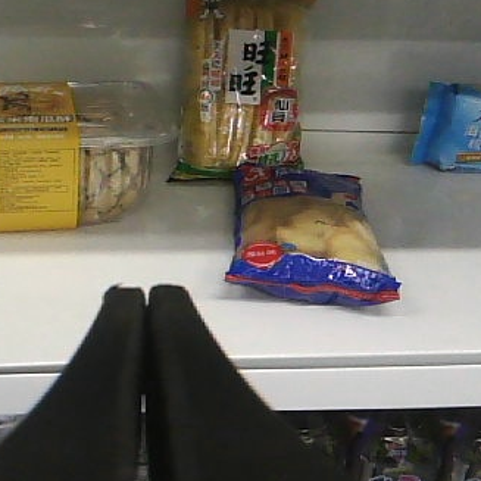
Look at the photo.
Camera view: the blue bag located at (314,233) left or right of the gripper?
Right
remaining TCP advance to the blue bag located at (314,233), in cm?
~38.6 centimetres
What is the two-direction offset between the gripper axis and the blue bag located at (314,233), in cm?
Right 13.0 centimetres, down 17.8 centimetres
